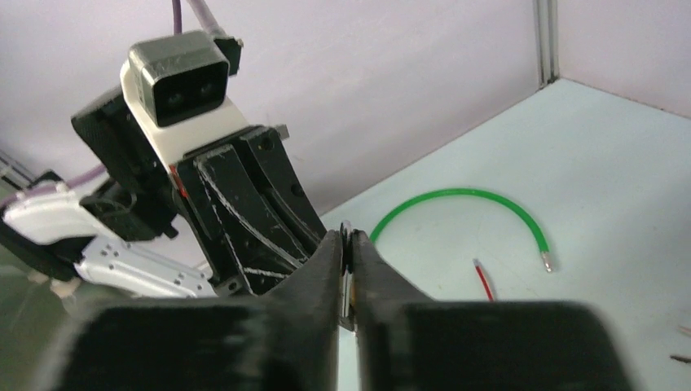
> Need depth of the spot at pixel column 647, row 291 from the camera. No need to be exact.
416 millimetres.
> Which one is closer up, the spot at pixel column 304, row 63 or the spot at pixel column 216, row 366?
The spot at pixel column 216, row 366.
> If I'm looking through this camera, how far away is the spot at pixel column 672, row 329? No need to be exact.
382 millimetres.
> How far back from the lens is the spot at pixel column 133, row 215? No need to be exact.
287 millimetres.
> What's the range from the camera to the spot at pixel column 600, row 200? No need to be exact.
524 millimetres.
